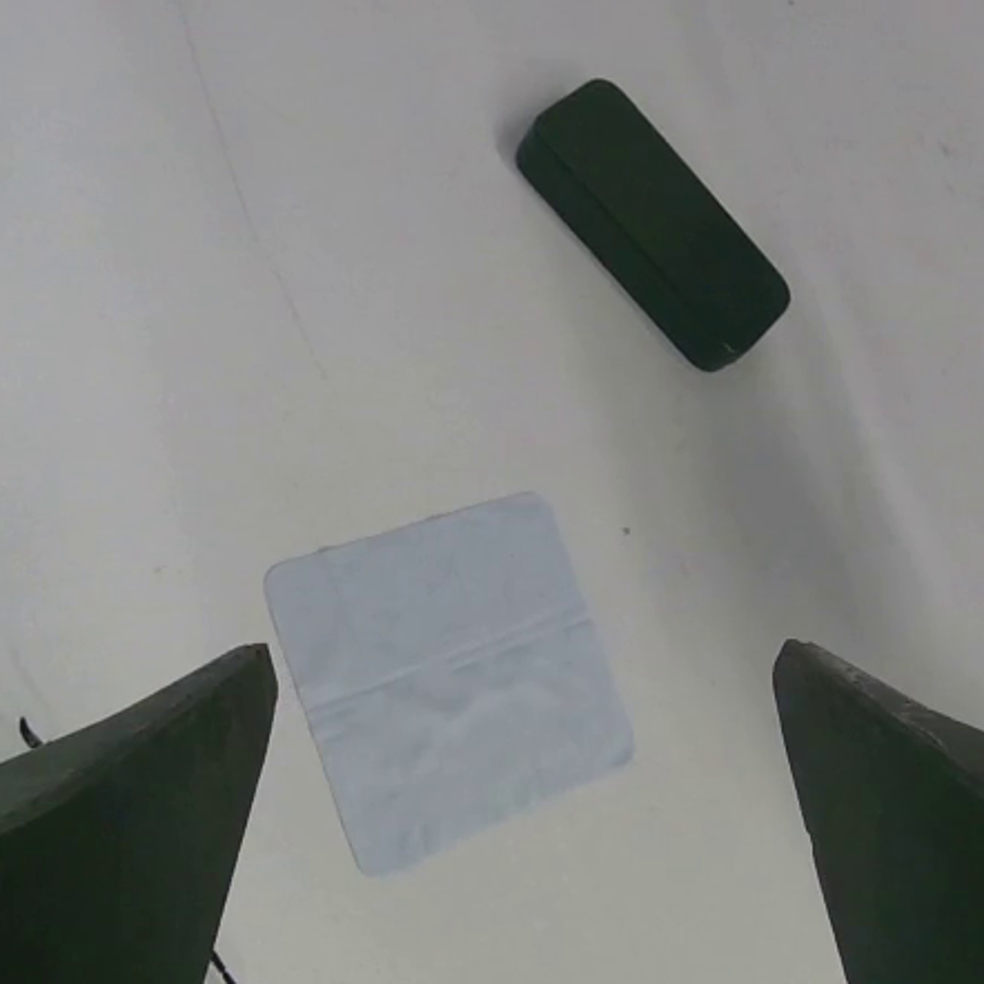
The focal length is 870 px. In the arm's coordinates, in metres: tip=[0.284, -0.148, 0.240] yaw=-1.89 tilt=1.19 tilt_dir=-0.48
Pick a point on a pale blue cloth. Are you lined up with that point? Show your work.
Pale blue cloth: at (441, 644)
Where the gripper would land if it went straight down: (316, 729)
Error right in the picture ≈ 0.052 m
Error up in the picture ≈ 0.037 m
Picture right, in the arm's axes = (cos(yaw), sin(yaw)) = (cos(-1.89), sin(-1.89)) = (-0.314, -0.949)
Picture up, in the arm's axes = (-sin(yaw), cos(yaw)) = (0.949, -0.314)
Move = error right × picture right + error up × picture up = 0.052 × (-0.314, -0.949) + 0.037 × (0.949, -0.314) = (0.019, -0.061) m
New position = tip + move = (0.284, -0.148) + (0.019, -0.061) = (0.303, -0.209) m
Length of the move = √(0.019² + (-0.061)²) = 0.064 m
Lined up (within 0.02 m)? 0.064 ≥ 0.02, so no
